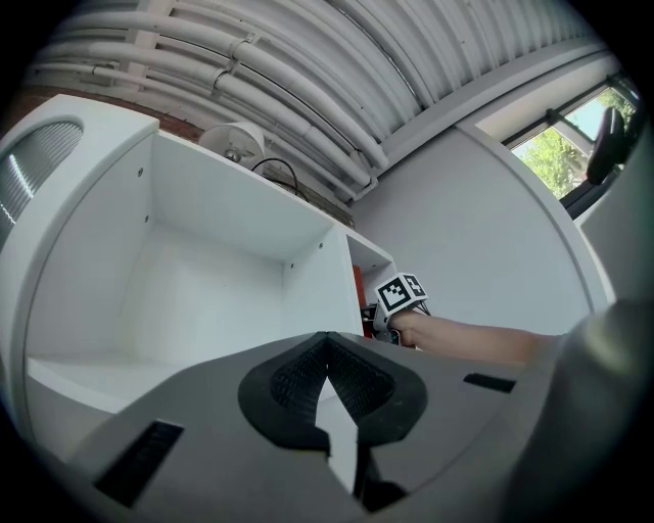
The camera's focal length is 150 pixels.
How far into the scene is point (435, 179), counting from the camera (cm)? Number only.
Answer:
77.7
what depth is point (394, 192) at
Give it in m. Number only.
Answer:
0.981
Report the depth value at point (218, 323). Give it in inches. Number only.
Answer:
11.3
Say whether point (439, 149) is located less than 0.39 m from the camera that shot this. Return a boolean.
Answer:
False
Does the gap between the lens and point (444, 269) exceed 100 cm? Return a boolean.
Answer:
False
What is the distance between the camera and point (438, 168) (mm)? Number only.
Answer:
772
